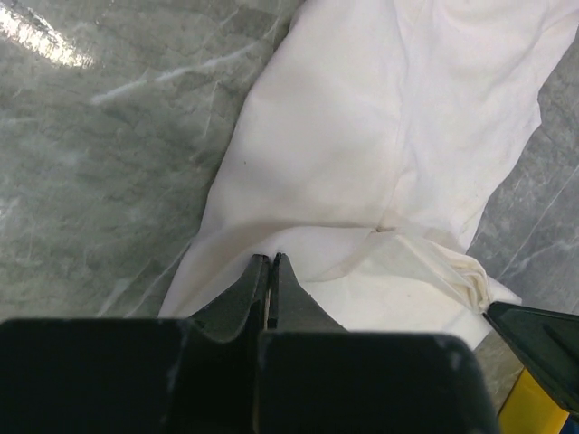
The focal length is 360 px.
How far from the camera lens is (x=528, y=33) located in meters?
0.250

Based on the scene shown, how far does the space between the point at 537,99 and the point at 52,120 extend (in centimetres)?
36.3

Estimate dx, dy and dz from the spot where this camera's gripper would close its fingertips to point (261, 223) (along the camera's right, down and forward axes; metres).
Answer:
(-0.008, -0.015, 0.041)

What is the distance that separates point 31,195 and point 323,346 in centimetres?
16.2

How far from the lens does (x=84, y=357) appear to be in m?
0.032

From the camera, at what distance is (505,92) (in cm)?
26.6

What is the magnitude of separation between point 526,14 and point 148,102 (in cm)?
26.2

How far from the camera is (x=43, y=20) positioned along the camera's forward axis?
5.27 inches

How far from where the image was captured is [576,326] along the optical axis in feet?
0.786

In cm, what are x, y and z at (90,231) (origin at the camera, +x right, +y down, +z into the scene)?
(-9.2, 0.5, 16.3)

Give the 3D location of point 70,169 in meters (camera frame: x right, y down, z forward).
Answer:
(-0.095, -0.022, 0.152)

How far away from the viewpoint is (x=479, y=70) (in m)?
0.242

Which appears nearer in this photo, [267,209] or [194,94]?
[194,94]

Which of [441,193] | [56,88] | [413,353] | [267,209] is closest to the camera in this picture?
[413,353]

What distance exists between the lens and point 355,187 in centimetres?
20.9

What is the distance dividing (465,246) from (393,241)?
10.3 cm

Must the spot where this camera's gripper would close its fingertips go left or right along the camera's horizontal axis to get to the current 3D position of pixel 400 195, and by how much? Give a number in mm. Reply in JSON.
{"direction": "right", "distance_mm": 79}

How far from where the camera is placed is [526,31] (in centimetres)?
24.9

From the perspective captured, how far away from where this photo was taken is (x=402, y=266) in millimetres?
241

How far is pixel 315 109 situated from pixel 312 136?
0.013 m

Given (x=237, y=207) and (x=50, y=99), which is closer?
(x=50, y=99)

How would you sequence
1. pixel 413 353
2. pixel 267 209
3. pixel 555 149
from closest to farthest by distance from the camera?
pixel 413 353, pixel 267 209, pixel 555 149

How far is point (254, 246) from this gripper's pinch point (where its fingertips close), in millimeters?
39

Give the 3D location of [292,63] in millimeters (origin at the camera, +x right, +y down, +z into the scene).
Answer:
(2, -77, 175)

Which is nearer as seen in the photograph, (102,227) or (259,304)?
(259,304)

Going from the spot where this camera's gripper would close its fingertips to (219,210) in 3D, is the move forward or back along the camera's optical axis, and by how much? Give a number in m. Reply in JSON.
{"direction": "forward", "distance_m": 0.030}

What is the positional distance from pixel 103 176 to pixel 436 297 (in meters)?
0.230
